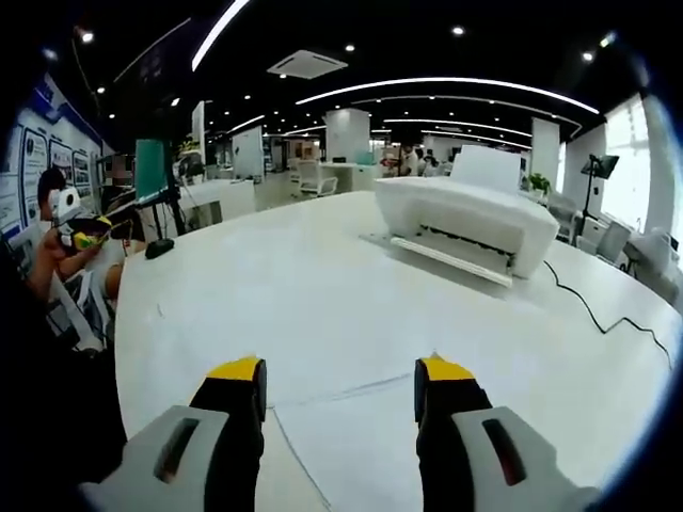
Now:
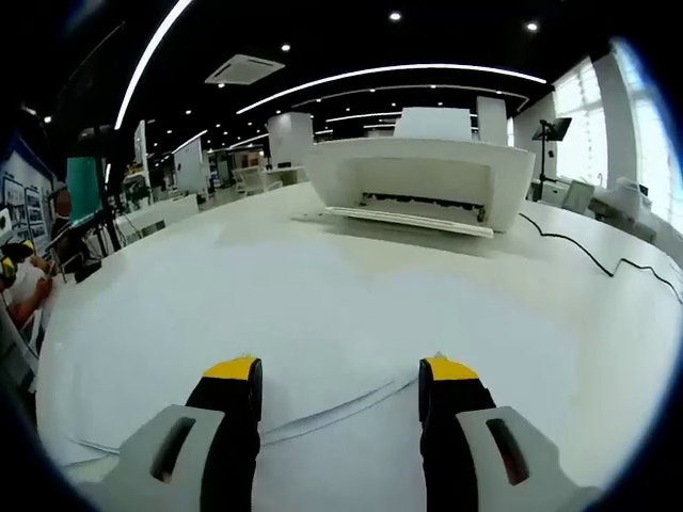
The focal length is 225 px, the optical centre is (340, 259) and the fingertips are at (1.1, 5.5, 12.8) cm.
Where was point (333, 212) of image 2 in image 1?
[394, 243]
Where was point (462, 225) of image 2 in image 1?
[491, 273]
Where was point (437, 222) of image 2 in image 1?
[472, 266]
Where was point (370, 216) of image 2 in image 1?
[422, 251]
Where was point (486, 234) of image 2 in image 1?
[507, 284]
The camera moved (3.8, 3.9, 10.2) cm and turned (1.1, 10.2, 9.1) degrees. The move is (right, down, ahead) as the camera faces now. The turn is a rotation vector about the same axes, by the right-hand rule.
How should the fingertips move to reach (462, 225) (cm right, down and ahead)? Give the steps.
Same point in image 1: (491, 273)
Lens distortion: too large to triangulate
Depth ≈ 26.9 cm
Right of the camera ≈ 16.4 cm
Down from the camera ≈ -4.5 cm
From the fingertips = (right, down, depth) − fingertips = (16.4, -4.5, 26.9) − (1.1, 5.5, 12.8) = (15.3, -10.0, 14.1) cm
Between the fingers? no
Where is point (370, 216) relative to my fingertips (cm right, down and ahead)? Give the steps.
Same point in image 1: (422, 251)
Lens distortion: small
Corrected for the turn = (422, 251) rotated by (-1.1, -10.2, -9.1) degrees = (377, 246)
Parallax in y = 246 − 216 = 30 px
Pixels from centre = 246 − 259 = -13 px
Depth = (focal length × move down − pixels from centre × move ahead) ÷ parallax = (225 × 3.9 − (-13) × 10.2) ÷ 30 = (877.5 − (-132.6)) ÷ 30 = 1010.1 ÷ 30 = 33.7 cm
Right of the camera ≈ 4.6 cm
Down from the camera ≈ -6.6 cm
From the fingertips = (right, down, depth) − fingertips = (4.6, -6.6, 33.7) − (1.1, 5.5, 12.8) = (3.5, -12.1, 20.9) cm
Between the fingers? no
